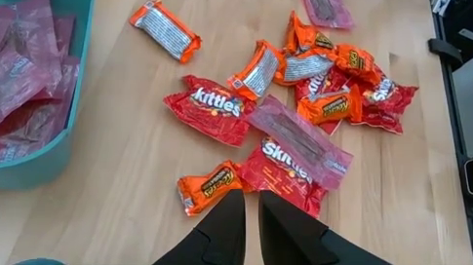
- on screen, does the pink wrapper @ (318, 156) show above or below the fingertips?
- above
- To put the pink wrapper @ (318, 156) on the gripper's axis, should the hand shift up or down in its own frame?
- down
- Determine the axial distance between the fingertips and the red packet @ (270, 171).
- 16.5 cm
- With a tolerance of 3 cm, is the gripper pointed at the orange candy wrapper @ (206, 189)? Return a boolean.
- false
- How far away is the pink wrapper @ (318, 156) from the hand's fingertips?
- 22.1 cm
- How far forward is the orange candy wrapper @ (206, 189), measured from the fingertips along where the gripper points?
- 13.5 cm
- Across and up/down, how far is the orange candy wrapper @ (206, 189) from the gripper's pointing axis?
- 2.8 cm to the left; 6.4 cm down
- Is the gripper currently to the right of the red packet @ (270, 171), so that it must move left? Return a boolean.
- false
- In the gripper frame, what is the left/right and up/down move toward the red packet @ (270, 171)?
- 2.9 cm to the right; 6.2 cm down
